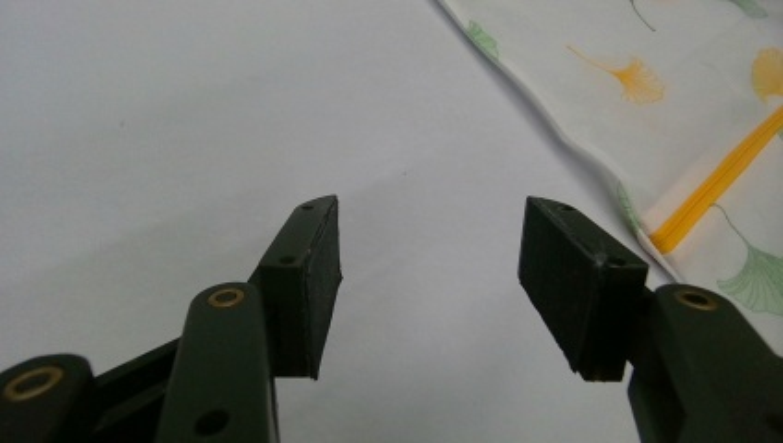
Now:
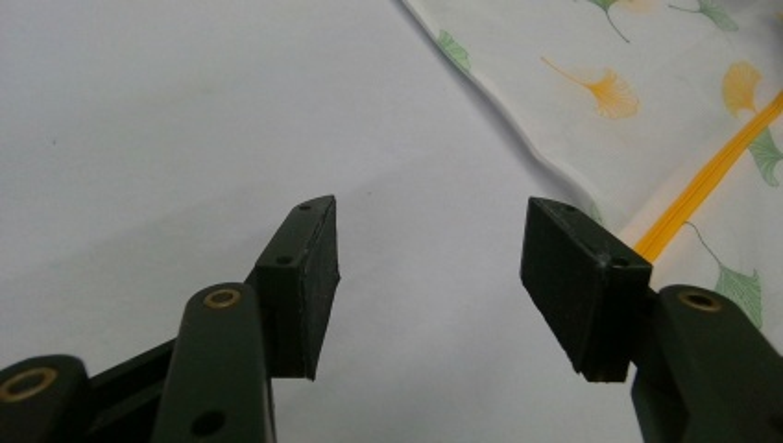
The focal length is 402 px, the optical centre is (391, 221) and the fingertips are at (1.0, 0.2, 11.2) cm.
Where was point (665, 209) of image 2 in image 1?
[692, 191]
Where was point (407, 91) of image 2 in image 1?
[437, 79]
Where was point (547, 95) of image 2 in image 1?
[574, 81]
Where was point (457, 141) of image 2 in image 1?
[485, 126]
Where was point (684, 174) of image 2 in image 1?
[711, 158]
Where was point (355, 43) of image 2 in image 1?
[387, 34]
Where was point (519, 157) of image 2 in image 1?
[547, 141]
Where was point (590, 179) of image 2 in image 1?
[617, 161]
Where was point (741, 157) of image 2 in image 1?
[771, 142]
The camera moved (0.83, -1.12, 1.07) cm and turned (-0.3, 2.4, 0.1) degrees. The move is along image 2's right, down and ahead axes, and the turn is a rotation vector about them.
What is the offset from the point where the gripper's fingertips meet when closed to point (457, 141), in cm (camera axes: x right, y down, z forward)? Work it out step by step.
Match in image 1: (485, 126)
Lens distortion: small
Without the rotation = (485, 126) rotated by (0.3, -2.4, -0.1) degrees = (467, 124)
Disparity in y = 124 - 141 = -17 px
Pixels from centre = 124 - 221 = -97 px
Depth = (focal length · move down - pixels from centre · move ahead) / disparity = (402 · (-1.12) - (-97) · 1.07) / (-17) = (-450.24 - (-103.79)) / (-17) = -346.45 / (-17) = 20.4 cm
Right of the camera = (x - centre x) · depth / focal length = (457 - 391) · 20.4 / 402 = 3.3 cm
Down from the camera = (y - centre y) · depth / focal length = (141 - 221) · 20.4 / 402 = -4.1 cm
Offset = (right, down, depth) - fingertips = (3.3, -4.1, 20.4) - (1.0, 0.2, 11.2) = (2.3, -4.3, 9.2) cm
Between the fingers? no
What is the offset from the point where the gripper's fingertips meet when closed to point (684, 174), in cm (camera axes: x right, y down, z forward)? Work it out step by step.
Match in image 1: (711, 158)
Lens distortion: small
Without the rotation = (711, 158) rotated by (0.3, -2.4, -0.1) degrees = (685, 157)
Disparity in y = 157 - 174 = -17 px
Pixels from centre = 157 - 221 = -64 px
Depth = (focal length · move down - pixels from centre · move ahead) / disparity = (402 · (-1.12) - (-64) · 1.07) / (-17) = (-450.24 - (-68.48)) / (-17) = -381.76 / (-17) = 22.5 cm
Right of the camera = (x - centre x) · depth / focal length = (684 - 391) · 22.5 / 402 = 16.4 cm
Down from the camera = (y - centre y) · depth / focal length = (174 - 221) · 22.5 / 402 = -2.6 cm
Offset = (right, down, depth) - fingertips = (16.4, -2.6, 22.5) - (1.0, 0.2, 11.2) = (15.4, -2.8, 11.3) cm
Between the fingers? no
